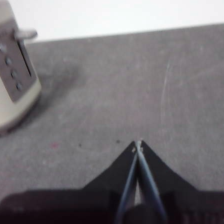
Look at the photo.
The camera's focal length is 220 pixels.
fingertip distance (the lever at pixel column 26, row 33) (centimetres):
29.7
